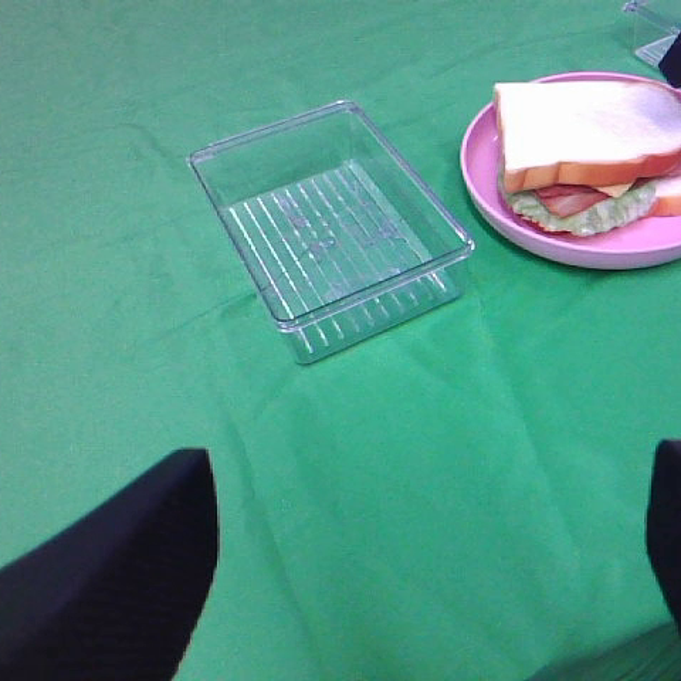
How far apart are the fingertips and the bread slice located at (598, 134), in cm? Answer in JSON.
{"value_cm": 42.1}
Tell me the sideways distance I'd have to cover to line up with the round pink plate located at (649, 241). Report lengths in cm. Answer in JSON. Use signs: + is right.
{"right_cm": 15.8}
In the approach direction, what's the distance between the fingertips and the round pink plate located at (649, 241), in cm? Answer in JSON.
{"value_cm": 37.2}
